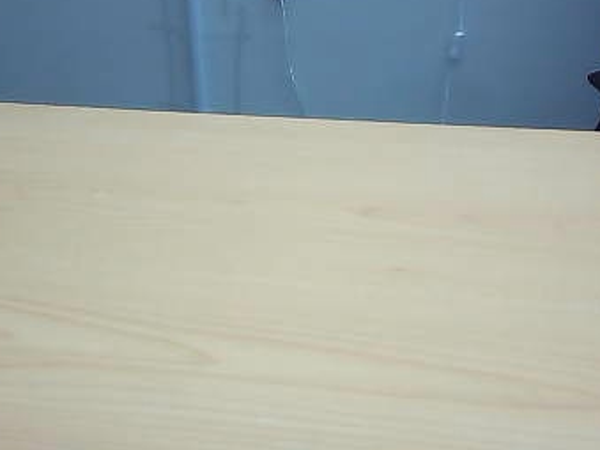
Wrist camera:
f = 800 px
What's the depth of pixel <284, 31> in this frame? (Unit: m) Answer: 1.88 m
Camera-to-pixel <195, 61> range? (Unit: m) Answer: 1.95 m
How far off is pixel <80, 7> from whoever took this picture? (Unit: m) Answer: 1.95 m
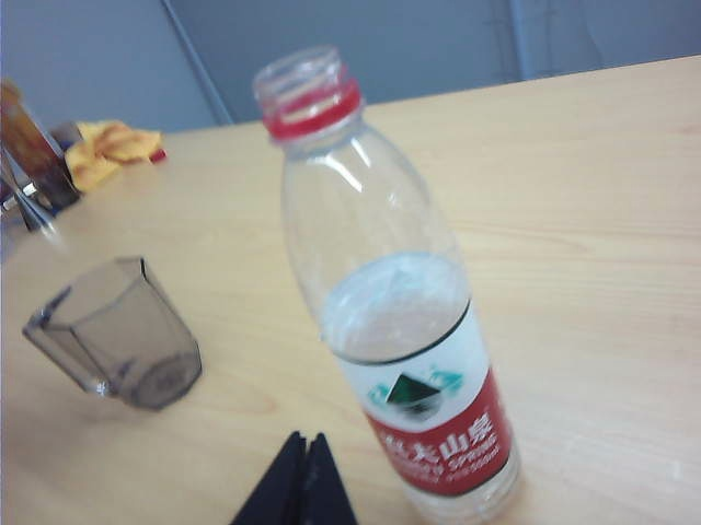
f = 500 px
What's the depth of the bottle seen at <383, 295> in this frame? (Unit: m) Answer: 0.17 m
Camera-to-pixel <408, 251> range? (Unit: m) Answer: 0.17 m
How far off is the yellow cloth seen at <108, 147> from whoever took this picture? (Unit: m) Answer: 1.02 m
